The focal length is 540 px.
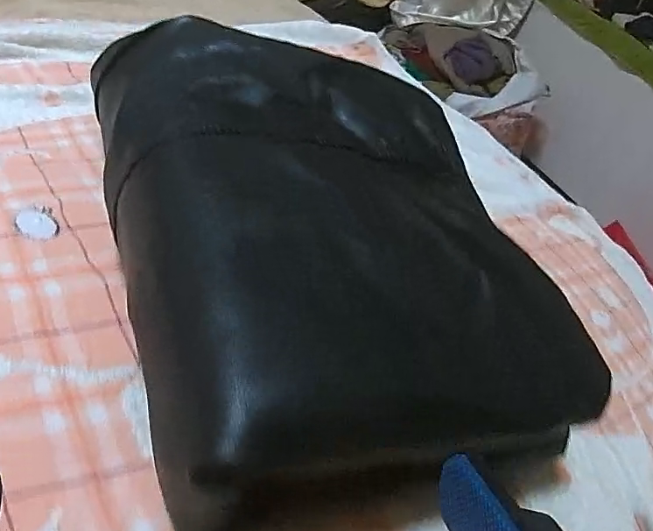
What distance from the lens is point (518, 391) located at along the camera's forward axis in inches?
7.84

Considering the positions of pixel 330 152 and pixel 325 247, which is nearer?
pixel 325 247

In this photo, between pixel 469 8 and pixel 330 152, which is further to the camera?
pixel 469 8

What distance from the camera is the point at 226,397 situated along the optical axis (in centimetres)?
14.7

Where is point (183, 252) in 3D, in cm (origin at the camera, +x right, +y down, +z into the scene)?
(-5.0, -0.5, 18.3)

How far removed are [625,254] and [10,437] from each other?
0.593 m

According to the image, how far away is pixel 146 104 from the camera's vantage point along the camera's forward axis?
251 mm

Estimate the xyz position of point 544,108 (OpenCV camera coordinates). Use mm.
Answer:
(784, -550, 1736)

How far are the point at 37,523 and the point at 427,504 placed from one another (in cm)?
17.1

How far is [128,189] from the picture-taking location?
226 mm

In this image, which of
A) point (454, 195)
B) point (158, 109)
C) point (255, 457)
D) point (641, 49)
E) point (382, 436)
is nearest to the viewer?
point (255, 457)

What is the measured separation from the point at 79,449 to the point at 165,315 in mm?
74

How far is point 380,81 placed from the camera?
0.324 meters

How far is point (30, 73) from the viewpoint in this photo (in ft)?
1.388

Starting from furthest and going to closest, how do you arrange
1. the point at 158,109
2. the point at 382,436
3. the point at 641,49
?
the point at 641,49 → the point at 158,109 → the point at 382,436

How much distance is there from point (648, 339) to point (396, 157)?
0.321 meters

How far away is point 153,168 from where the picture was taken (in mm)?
218

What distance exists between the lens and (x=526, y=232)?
0.468 metres

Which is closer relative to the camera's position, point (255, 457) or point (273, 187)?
point (255, 457)

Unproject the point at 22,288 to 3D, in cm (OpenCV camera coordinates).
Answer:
(-15.3, 1.0, 24.2)

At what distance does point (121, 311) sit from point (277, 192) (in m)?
0.107

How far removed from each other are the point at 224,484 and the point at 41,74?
43.8 centimetres

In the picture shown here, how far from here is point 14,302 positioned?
0.233m
